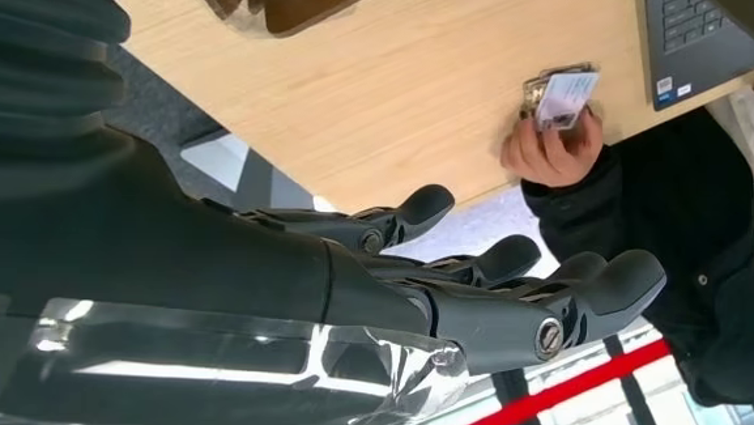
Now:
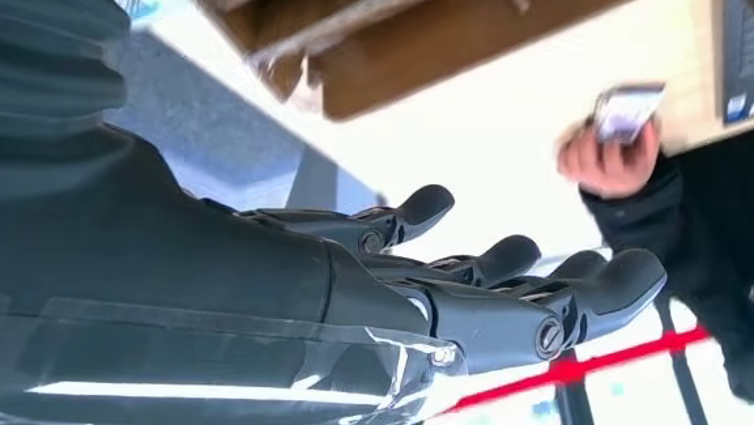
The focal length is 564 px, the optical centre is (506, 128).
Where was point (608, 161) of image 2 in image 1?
[550, 150]
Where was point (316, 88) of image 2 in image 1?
[258, 11]
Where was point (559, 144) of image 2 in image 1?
[500, 138]
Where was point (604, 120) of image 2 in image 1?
[541, 107]
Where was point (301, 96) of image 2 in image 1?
[242, 17]
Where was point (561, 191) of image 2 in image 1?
[506, 194]
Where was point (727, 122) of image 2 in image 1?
[658, 106]
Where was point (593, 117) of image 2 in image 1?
[529, 107]
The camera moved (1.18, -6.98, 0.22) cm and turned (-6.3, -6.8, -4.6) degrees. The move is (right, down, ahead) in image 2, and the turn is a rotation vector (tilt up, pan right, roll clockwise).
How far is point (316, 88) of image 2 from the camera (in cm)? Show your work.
Match in image 1: (258, 11)
Lens distortion: small
With the camera's turn undone = (258, 11) rotated by (6.3, 6.8, 4.6) degrees = (340, -66)
Parallax in y = -66 − 88 = -154 px
Pixels from centre = -66 − 128 = -194 px
Depth = (focal length × move down − pixels from centre × move ahead) ÷ parallax = (564 × (-6.98) − (-194) × 0.22) ÷ (-154) = (-3936.72 − (-42.68)) ÷ (-154) = -3894.04 ÷ (-154) = 25.3 cm
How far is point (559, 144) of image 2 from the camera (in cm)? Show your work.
Match in image 1: (500, 138)
Lens distortion: small
With the camera's turn undone = (500, 138) rotated by (6.3, 6.8, 4.6) degrees = (569, 78)
Parallax in y = 78 − 144 = -66 px
Pixels from centre = 78 − 128 = -50 px
Depth = (focal length × move down − pixels from centre × move ahead) ÷ parallax = (564 × (-6.98) − (-50) × 0.22) ÷ (-66) = (-3936.72 − (-11)) ÷ (-66) = -3925.72 ÷ (-66) = 59.5 cm
